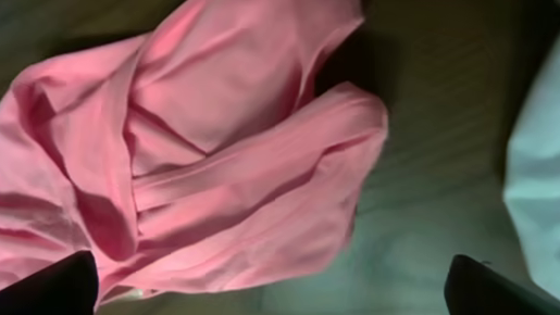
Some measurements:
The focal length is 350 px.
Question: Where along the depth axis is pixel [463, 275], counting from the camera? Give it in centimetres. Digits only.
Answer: 8.9

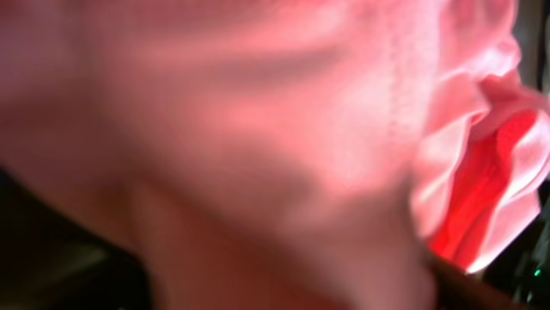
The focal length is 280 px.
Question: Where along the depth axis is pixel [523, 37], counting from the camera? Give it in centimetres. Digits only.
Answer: 32.0

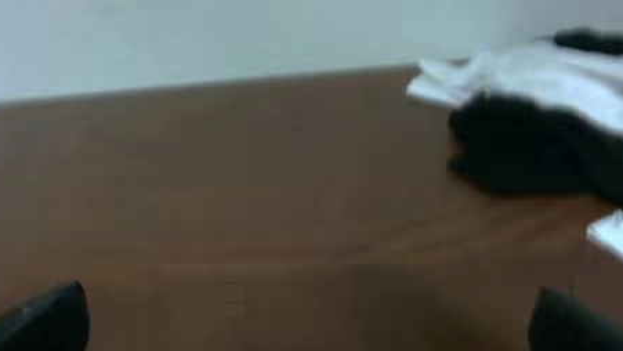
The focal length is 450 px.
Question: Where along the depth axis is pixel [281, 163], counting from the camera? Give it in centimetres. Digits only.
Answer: 43.1

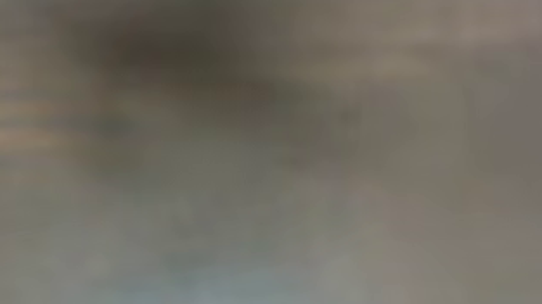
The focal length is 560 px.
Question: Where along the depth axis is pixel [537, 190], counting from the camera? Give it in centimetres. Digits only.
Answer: 31.2

